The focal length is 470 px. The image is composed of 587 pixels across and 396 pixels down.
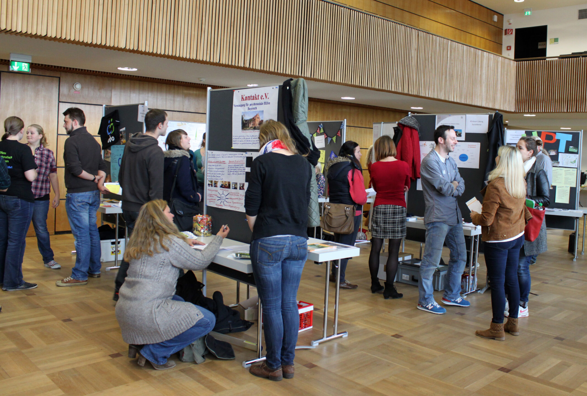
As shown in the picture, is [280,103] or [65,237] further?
[65,237]

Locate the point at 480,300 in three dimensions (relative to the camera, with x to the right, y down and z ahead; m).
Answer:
(1.84, 1.01, 4.60)

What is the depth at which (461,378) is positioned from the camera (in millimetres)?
2852

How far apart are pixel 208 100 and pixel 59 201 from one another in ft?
16.3

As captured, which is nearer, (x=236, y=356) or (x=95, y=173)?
(x=236, y=356)

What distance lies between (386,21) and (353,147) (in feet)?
15.9

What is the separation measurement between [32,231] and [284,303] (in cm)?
593

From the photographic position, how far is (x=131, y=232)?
3.89m

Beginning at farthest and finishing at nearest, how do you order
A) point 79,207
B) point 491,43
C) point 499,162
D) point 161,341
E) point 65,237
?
point 491,43
point 65,237
point 79,207
point 499,162
point 161,341

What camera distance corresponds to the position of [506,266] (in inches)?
137

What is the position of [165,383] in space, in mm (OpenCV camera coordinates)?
(-723, 1053, 2654)

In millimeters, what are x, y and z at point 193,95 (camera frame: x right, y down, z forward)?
(-1874, -1919, 8805)

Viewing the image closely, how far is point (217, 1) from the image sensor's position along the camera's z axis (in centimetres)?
639

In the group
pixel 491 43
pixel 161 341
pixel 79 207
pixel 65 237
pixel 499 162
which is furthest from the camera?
pixel 491 43

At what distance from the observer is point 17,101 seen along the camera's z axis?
691cm

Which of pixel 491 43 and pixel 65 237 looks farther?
pixel 491 43

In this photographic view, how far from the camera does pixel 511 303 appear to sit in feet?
11.7

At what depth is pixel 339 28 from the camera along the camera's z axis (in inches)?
309

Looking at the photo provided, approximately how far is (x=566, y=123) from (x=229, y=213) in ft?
39.9

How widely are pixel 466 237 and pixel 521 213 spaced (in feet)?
6.63

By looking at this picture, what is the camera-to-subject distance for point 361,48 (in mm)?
8203

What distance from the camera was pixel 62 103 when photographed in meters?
7.31

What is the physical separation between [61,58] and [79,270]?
11.0ft
